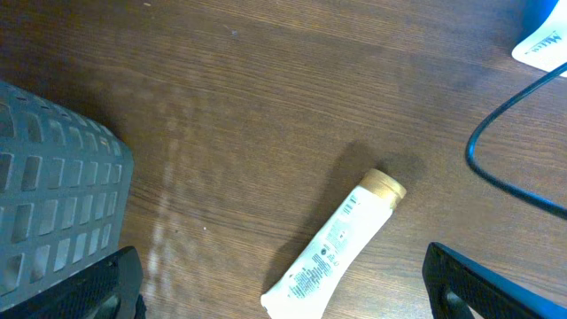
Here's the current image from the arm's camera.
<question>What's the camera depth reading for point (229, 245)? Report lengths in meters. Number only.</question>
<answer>0.357</answer>
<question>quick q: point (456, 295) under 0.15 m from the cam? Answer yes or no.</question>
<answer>Yes</answer>
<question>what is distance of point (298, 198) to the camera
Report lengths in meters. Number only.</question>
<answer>0.356</answer>
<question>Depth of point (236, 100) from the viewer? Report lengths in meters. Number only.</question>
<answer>0.368</answer>
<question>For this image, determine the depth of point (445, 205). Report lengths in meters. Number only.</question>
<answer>0.346</answer>
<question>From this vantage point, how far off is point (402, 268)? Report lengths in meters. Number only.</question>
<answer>0.344</answer>
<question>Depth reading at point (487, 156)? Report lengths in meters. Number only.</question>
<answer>0.346</answer>
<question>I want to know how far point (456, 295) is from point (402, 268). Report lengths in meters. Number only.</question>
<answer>0.297</answer>
